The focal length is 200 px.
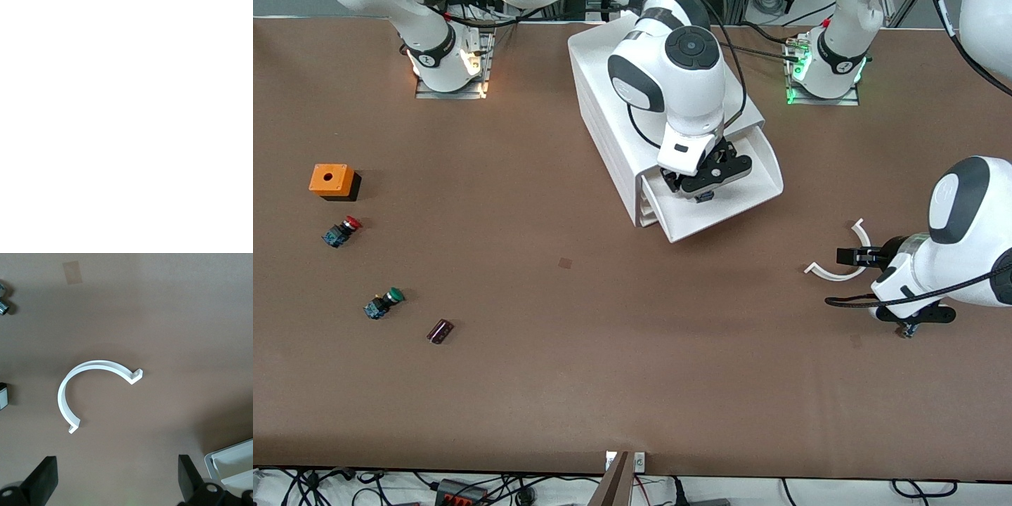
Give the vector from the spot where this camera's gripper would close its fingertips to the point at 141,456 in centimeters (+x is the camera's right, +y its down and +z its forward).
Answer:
(4.1, 11.8, 31.8)

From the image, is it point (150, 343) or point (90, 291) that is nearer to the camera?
point (90, 291)

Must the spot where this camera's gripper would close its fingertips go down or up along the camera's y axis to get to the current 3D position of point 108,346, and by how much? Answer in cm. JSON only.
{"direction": "up", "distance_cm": 12.1}

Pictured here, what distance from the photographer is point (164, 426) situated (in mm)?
438

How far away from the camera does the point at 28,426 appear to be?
0.44 metres

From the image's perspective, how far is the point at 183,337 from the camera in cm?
34.7

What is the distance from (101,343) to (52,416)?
19.5cm

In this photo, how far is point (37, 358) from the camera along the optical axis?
0.37 m

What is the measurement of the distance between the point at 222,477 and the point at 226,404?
155 millimetres

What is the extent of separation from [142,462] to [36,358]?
335mm

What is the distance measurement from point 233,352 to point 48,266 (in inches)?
13.07

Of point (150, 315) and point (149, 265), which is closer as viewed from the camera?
point (149, 265)

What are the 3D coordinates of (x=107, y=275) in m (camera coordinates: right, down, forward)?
(-0.029, -0.155, 0.306)

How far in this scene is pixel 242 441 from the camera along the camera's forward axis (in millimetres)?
454

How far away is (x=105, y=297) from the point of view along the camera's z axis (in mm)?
320

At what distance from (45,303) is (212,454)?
461 millimetres

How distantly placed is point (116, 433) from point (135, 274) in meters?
0.31

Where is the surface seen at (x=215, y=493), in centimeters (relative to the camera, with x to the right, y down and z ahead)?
(4.4, 5.6, 9.7)

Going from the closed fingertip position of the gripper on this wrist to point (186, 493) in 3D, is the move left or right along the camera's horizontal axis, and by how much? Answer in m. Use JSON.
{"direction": "right", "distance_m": 0.043}

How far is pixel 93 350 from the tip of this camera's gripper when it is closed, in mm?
234

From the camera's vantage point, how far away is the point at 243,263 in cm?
29.4

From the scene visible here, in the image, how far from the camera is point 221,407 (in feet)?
1.35

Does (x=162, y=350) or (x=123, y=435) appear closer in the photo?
(x=162, y=350)

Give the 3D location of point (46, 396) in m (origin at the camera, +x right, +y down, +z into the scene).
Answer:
(-0.159, 0.034, 0.408)

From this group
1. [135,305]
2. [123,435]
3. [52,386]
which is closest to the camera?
[135,305]

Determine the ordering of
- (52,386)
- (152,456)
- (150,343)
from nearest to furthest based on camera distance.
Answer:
(150,343) < (52,386) < (152,456)

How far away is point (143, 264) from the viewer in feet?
0.98
